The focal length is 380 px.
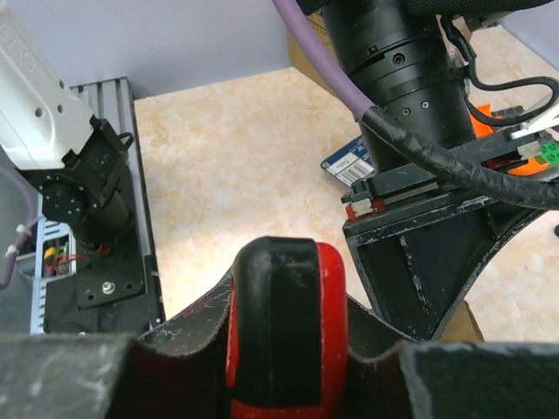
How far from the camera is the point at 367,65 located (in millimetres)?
191

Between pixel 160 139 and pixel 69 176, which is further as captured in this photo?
pixel 160 139

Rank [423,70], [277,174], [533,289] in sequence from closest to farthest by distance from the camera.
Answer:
[423,70] → [533,289] → [277,174]

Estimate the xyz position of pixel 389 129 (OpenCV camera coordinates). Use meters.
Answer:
(0.038, -0.027, 0.129)

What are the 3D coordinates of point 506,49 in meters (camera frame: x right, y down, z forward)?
(0.415, -0.294, 0.673)

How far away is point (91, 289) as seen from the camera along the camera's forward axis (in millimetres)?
410

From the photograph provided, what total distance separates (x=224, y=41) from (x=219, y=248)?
1.284 ft

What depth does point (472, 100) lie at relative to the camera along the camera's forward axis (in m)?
0.589

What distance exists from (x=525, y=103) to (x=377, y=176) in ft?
1.825

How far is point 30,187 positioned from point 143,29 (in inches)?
11.59

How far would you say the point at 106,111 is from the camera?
0.599 m

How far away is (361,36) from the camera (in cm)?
18.7

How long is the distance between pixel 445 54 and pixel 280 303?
0.168m

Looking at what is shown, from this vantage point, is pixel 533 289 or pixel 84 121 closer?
pixel 84 121

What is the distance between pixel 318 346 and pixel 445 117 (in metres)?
0.147

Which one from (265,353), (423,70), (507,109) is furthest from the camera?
(507,109)

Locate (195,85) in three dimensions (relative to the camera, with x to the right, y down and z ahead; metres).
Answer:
(-0.154, -0.227, 0.699)

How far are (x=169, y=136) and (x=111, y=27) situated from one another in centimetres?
19.6

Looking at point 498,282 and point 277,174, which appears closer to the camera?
point 498,282

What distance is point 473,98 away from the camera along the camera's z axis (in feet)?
1.946

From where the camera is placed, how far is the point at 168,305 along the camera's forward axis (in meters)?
0.409

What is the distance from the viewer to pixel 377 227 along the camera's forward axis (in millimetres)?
167

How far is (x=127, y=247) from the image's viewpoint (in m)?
0.440
